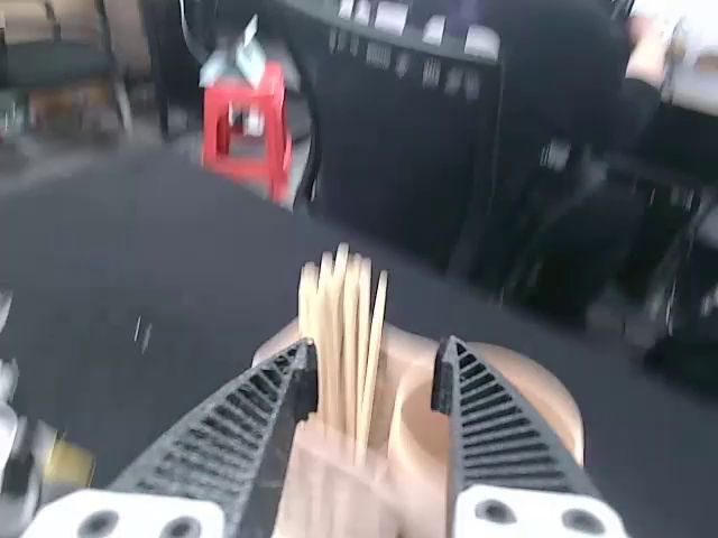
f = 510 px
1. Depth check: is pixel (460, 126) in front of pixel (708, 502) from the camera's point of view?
No
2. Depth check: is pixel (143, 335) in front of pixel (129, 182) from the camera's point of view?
Yes
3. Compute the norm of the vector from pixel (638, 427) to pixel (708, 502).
2.6 inches
